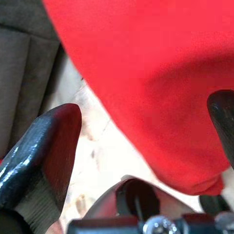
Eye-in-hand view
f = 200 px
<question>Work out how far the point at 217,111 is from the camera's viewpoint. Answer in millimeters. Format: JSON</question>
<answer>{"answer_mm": 85}</answer>
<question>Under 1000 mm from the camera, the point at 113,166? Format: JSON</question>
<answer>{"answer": true}</answer>
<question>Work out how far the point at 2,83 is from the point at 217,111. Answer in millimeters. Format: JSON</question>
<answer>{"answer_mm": 953}</answer>
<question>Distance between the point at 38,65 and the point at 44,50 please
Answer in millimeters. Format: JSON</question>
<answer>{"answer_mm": 71}</answer>
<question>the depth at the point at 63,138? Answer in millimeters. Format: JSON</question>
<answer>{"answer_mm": 71}</answer>
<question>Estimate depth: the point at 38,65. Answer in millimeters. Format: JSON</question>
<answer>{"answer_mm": 899}</answer>
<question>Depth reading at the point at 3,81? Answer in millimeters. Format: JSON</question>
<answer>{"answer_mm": 859}</answer>
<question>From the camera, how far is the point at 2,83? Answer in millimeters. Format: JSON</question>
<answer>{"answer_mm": 861}</answer>
